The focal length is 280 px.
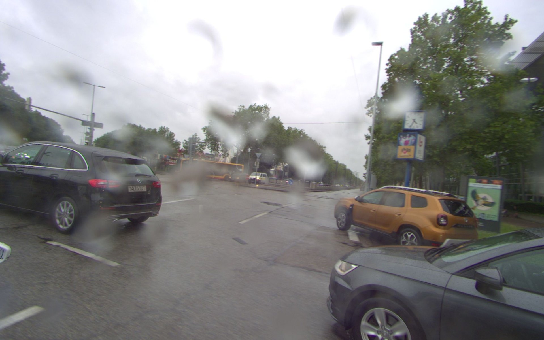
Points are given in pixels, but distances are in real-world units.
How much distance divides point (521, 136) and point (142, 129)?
57.4 metres

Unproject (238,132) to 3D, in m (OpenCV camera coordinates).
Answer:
(-8.24, -10.39, 67.04)

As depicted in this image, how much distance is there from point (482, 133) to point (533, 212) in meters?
8.54

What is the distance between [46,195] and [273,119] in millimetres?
56074

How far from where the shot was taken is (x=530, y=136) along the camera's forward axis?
2062cm

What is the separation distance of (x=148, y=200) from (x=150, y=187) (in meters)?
0.23

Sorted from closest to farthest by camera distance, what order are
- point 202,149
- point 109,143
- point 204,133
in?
point 202,149
point 204,133
point 109,143

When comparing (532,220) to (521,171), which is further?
(521,171)

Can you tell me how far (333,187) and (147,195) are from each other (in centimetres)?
5982

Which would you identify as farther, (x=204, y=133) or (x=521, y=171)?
(x=204, y=133)

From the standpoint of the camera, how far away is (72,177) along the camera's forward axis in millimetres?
4867

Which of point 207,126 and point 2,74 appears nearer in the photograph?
point 2,74

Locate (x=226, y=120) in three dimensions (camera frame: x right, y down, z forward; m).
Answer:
(-9.76, -11.43, 58.04)

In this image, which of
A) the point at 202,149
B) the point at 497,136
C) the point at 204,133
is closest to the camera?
the point at 497,136

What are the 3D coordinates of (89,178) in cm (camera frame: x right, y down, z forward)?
(-313, 2, 476)

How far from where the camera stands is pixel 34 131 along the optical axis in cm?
7291

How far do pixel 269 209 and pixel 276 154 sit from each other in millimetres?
62073

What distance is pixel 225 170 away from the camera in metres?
50.8

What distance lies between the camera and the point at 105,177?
183 inches

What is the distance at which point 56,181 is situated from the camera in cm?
484

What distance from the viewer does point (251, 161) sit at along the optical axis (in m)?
64.1

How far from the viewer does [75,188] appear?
4694 mm

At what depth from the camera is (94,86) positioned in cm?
3557
